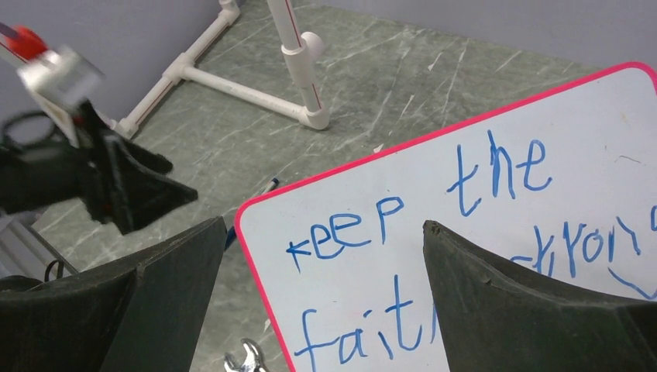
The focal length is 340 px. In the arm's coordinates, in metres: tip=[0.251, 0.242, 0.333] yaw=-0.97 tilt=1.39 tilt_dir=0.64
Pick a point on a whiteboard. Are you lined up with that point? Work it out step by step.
Whiteboard: at (532, 176)
Going straight down, the gripper lands at: (377, 308)
Gap right in the image: about 0.158 m
Gap up in the image: about 0.105 m
Image right, in the arm's axes = (cos(yaw), sin(yaw)) = (cos(-0.97), sin(-0.97)) = (0.565, -0.825)
Image up, in the arm's axes = (-sin(yaw), cos(yaw)) = (0.825, 0.565)
Move = gap right * image right + gap up * image up = 0.158 * (0.565, -0.825) + 0.105 * (0.825, 0.565) = (0.176, -0.071) m
New position = tip + move = (0.251, 0.242) + (0.176, -0.071) = (0.427, 0.171) m
Distance to move = sqrt(0.176^2 + (-0.071)^2) = 0.190 m
Lined up (within 0.02 m)? 0.190 >= 0.02, so no
